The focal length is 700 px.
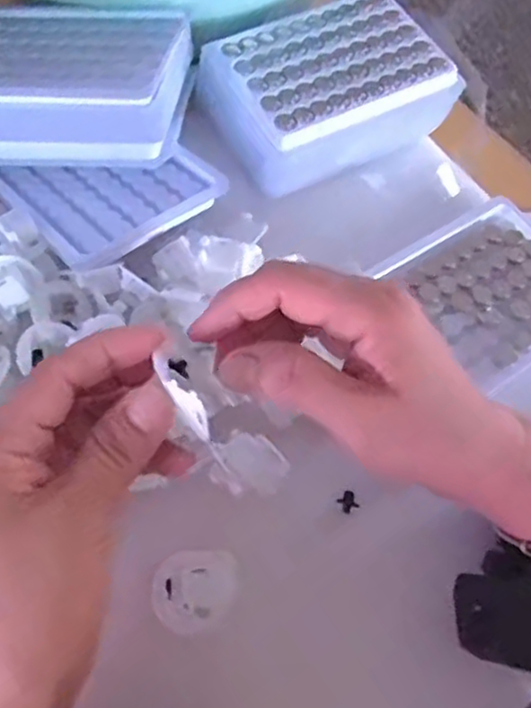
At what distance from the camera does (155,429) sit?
250mm

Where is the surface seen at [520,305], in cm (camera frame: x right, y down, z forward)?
(13.7, -2.6, 37.5)

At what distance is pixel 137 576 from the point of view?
307 mm

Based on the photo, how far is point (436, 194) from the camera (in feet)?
1.360

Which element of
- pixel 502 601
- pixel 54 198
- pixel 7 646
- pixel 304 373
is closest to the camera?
pixel 7 646

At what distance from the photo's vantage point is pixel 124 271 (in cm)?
35.5

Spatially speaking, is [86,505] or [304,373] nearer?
[86,505]

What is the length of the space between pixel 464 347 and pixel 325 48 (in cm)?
19.1

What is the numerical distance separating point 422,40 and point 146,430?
296 millimetres

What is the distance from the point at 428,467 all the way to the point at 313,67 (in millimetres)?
244

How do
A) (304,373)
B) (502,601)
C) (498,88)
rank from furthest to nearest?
(498,88), (502,601), (304,373)

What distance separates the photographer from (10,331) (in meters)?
0.353

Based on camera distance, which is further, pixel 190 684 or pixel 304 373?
pixel 190 684

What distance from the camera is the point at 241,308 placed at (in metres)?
0.264

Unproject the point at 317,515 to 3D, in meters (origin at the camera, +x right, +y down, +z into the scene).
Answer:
(0.024, 0.075, 0.329)

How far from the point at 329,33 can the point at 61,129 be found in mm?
167

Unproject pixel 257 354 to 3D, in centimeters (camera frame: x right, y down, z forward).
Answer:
(-0.3, 0.0, 26.0)

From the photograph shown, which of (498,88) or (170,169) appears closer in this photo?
(170,169)

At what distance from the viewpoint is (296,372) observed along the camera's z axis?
0.259 metres

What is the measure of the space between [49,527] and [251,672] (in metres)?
0.129

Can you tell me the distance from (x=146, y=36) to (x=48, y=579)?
0.285 m

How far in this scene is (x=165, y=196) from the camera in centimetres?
37.3

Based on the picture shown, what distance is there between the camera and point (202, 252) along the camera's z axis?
0.361 meters
